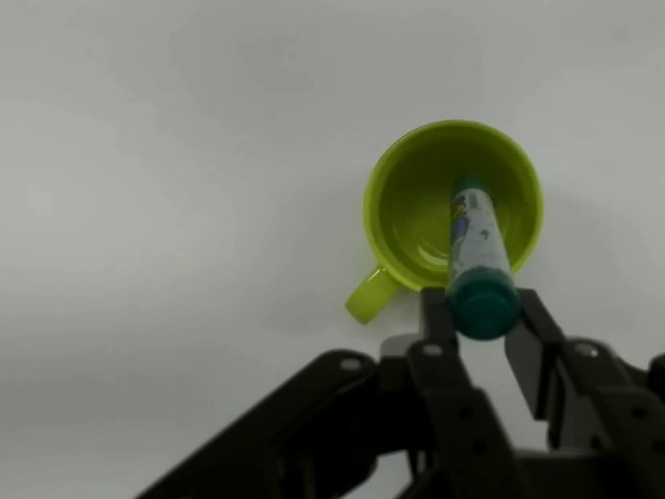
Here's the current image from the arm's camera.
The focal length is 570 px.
1. Estimate the camera's range to point column 632, row 325. In cm, please.
roughly 34.2 centimetres
2. does point column 580, row 194 exceed 60 centimetres in distance from the camera
no
3. Where along the depth axis is point column 95, row 31, counting from the camera in cm?
roughly 40.5 centimetres
